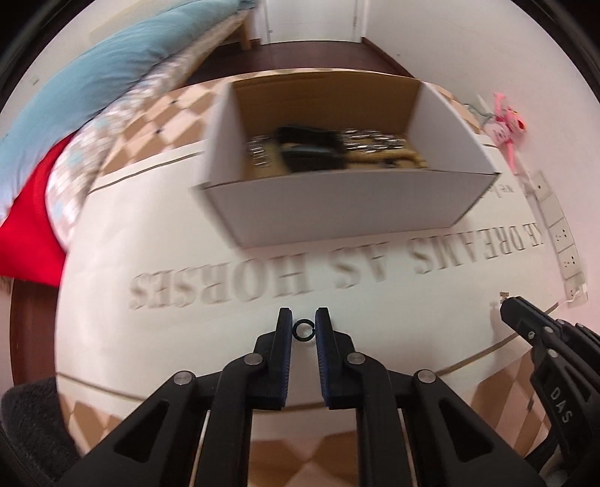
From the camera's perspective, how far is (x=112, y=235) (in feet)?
0.563

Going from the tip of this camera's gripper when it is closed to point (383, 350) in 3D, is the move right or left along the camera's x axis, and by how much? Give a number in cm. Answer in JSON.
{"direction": "right", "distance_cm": 5.3}

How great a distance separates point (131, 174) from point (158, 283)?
0.500 feet

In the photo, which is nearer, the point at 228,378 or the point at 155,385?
the point at 228,378

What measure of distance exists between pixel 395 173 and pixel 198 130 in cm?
23.1

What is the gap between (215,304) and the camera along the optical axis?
0.146 metres

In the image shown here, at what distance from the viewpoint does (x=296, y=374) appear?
12.8 cm

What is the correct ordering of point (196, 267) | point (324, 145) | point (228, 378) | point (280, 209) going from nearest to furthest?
point (228, 378), point (280, 209), point (196, 267), point (324, 145)

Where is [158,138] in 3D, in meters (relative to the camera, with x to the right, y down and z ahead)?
(-0.182, -0.147, 0.224)

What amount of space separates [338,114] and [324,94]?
0.026 metres

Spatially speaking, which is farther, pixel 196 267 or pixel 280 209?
pixel 196 267

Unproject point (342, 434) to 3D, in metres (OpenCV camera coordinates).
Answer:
(0.026, 0.113, 0.111)

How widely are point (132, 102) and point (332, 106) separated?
1.407 feet

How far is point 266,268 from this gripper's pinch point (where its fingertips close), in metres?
0.043

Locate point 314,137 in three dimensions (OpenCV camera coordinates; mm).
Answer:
(11, -102, 182)

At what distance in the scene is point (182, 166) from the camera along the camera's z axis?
19.8 cm

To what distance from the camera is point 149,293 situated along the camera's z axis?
0.489 feet

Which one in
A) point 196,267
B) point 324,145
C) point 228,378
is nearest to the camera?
point 228,378

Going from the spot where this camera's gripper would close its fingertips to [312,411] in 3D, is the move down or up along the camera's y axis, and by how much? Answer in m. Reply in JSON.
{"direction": "down", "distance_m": 0.062}

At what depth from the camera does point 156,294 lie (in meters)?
0.149

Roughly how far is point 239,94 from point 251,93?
1.0cm

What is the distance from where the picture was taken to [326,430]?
0.113m

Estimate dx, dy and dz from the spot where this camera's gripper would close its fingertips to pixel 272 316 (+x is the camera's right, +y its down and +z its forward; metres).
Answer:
(-0.018, 0.005, 0.012)

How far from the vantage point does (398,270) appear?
152 millimetres

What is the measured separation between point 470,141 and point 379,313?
0.140 metres

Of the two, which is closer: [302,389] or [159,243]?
[302,389]

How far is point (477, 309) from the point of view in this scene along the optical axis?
137 mm
